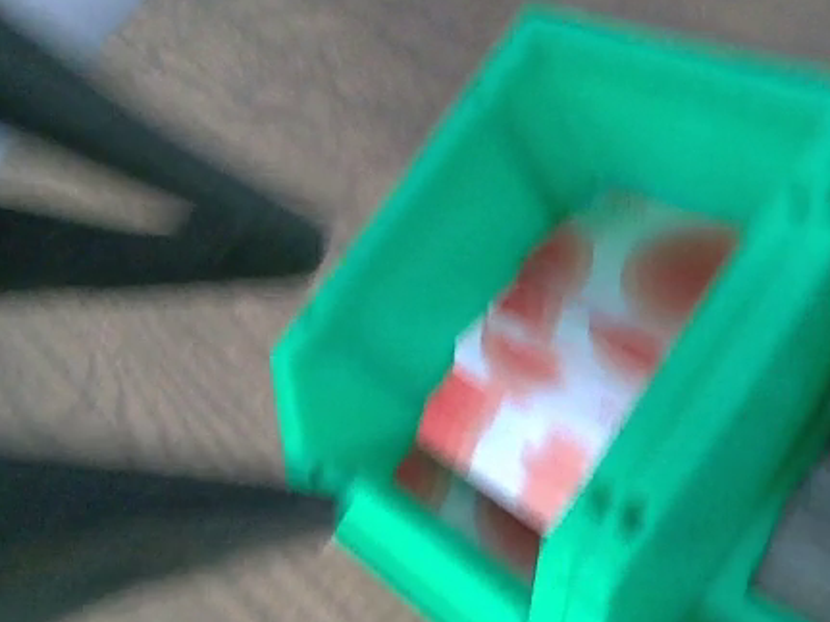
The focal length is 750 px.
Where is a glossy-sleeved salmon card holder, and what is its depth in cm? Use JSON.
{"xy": [555, 362], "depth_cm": 26.0}
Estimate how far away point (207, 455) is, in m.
0.333
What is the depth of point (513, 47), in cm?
24.0
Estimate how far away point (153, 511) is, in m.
0.089
